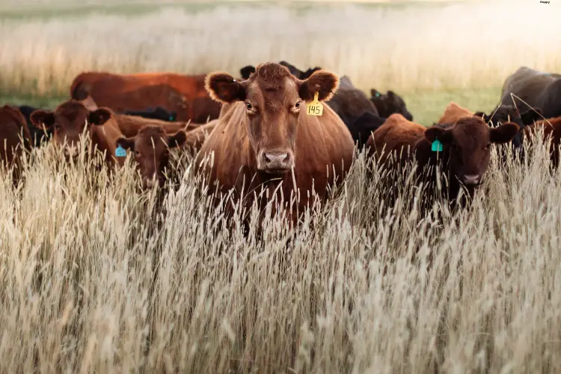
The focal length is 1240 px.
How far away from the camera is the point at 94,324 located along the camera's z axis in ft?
20.6

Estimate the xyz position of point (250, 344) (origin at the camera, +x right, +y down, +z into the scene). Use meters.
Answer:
(-0.17, 0.88, 6.97)

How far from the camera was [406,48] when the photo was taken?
24.3m

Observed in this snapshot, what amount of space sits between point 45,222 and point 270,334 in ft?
13.3

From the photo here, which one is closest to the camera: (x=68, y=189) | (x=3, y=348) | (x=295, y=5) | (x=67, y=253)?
(x=3, y=348)

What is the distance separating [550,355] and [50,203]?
587 cm

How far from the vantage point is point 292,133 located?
10.1 metres

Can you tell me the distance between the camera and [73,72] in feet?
94.8

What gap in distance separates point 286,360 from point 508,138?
6448 millimetres

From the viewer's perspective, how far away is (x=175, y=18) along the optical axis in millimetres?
25594

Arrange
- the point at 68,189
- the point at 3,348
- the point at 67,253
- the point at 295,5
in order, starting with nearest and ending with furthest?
1. the point at 3,348
2. the point at 67,253
3. the point at 68,189
4. the point at 295,5

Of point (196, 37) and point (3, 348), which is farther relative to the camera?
point (196, 37)

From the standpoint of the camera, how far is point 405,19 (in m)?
24.0

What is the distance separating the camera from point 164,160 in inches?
600

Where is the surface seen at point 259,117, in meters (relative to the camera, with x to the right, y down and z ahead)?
(-0.17, -0.57, 10.07)

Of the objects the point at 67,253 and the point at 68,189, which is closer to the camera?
the point at 67,253

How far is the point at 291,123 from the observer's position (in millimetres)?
10094

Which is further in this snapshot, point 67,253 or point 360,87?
point 360,87

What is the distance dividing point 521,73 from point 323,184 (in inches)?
639

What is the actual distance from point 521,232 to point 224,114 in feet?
18.1

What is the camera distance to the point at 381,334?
243 inches

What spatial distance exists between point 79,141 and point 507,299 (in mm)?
9440

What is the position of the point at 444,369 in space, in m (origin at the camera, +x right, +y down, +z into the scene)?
(0.78, 0.87, 5.91)
